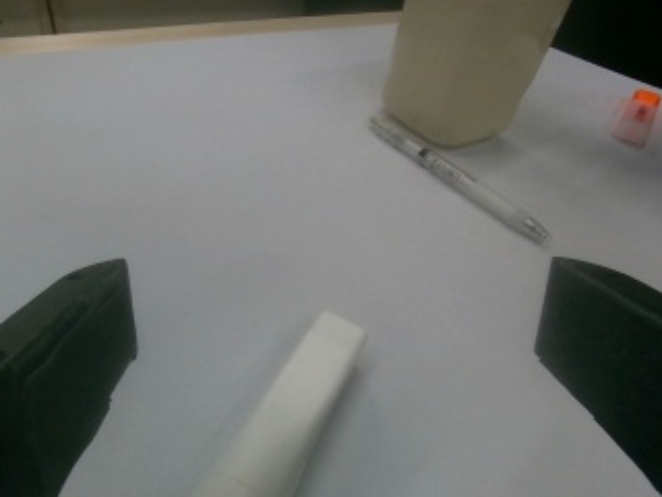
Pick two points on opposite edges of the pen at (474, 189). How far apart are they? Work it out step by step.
Real size ~ 14.4 cm
Edges: (370, 120), (549, 240)
Apparent size = sqrt((549 - 370)**2 + (240 - 120)**2) = 216 px
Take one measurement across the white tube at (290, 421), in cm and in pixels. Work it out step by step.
Real size ~ 2.0 cm
Edges: (262, 401), (316, 439)
Apparent size = sqrt((316 - 262)**2 + (439 - 401)**2) = 66 px
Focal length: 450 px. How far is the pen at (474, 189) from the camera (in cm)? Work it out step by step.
Distance = focal length * real size / apparent size = 450 * 14.4 / 216 = 30.0 cm
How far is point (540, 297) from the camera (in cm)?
22.1
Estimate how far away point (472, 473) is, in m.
0.152
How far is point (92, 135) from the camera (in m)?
0.275
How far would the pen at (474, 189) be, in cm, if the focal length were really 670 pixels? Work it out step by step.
Distance = focal length * real size / apparent size = 670 * 14.4 / 216 = 44.7 cm
